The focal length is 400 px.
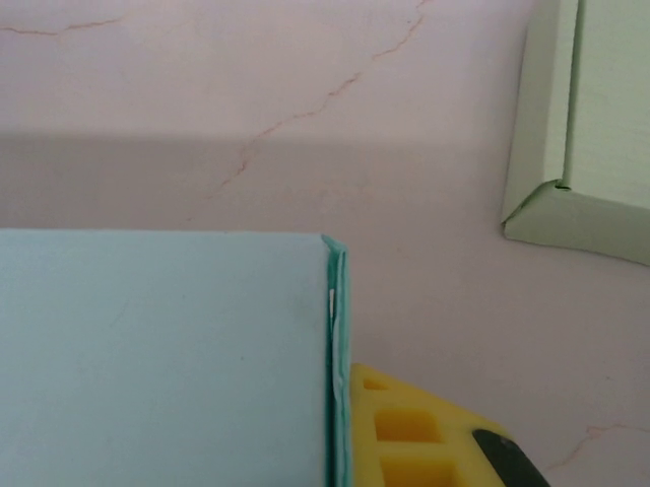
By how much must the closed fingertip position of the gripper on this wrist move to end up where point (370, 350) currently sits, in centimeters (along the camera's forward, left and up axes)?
(5.3, -1.6, -0.6)

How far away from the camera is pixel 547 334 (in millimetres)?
145

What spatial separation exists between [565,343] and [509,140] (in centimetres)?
8.4

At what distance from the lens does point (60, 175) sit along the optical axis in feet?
0.57

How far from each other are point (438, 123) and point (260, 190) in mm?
81

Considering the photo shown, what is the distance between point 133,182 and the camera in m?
0.17

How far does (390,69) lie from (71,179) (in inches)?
5.91

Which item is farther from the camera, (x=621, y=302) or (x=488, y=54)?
(x=488, y=54)

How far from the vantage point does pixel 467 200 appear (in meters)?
0.16

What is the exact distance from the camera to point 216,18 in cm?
19.4

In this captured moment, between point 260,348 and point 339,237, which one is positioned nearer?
point 260,348

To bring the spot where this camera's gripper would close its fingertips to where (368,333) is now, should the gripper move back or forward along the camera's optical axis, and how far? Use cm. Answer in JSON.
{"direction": "forward", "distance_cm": 5.5}

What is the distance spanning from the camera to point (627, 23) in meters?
0.13

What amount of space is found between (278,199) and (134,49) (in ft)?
0.36

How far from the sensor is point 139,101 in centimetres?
18.3

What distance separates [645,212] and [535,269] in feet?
0.14

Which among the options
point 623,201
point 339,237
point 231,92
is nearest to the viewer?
point 623,201

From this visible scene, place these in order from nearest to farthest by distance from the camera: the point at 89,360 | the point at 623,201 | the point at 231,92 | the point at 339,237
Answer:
1. the point at 89,360
2. the point at 623,201
3. the point at 339,237
4. the point at 231,92

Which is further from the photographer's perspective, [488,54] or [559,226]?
[488,54]

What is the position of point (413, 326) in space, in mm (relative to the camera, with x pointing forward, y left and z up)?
(149, -34, -31)

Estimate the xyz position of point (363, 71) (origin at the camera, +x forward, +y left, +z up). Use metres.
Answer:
(0.181, -0.018, 0.078)

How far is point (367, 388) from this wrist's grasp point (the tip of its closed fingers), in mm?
18

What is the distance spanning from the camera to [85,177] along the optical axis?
0.17 metres

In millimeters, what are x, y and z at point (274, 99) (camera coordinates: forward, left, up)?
(179, 22, 65)

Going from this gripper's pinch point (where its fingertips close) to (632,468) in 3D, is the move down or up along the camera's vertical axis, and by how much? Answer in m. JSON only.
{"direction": "down", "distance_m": 0.041}

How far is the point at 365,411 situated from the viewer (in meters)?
0.07

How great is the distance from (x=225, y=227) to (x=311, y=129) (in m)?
0.06
